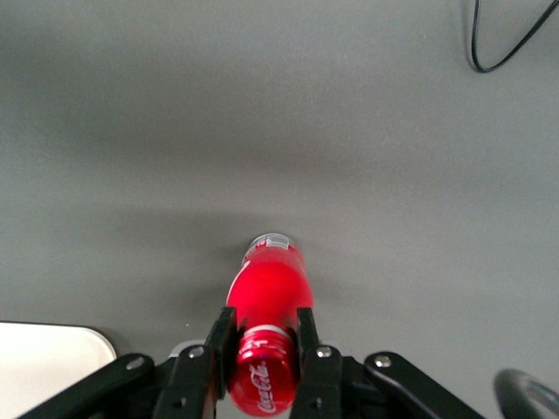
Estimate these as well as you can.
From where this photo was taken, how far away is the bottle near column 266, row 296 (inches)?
6.6
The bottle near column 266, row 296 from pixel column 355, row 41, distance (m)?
0.242
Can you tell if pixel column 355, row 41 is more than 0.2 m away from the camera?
yes
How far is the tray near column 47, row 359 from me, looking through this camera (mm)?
299
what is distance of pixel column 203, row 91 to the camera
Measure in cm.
29.0
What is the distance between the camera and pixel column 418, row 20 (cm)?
29.8
